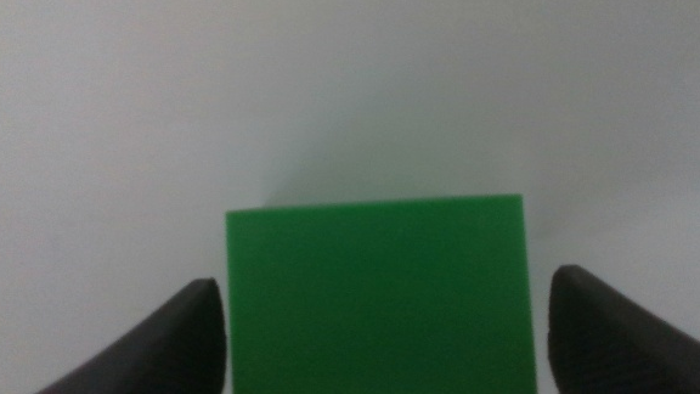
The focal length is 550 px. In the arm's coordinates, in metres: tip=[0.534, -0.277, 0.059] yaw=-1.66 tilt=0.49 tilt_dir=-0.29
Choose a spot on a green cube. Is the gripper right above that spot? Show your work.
Green cube: at (376, 291)
Going straight down, the gripper lands at: (398, 310)
Offset right in the image ≈ -0.006 m
Offset up in the image ≈ 0.007 m
Image right, in the arm's axes = (cos(yaw), sin(yaw)) = (cos(-1.66), sin(-1.66)) = (-0.089, -0.996)
Image up, in the arm's axes = (-sin(yaw), cos(yaw)) = (0.996, -0.089)
Move = offset right × image right + offset up × image up = -0.006 × (-0.089, -0.996) + 0.007 × (0.996, -0.089) = (0.008, 0.005) m
Goal = tip + move = (0.534, -0.277) + (0.008, 0.005) = (0.542, -0.272) m
Length of the move = √(0.008² + 0.005²) = 0.009 m
Lined up (within 0.02 m)? 0.009 < 0.02, so yes
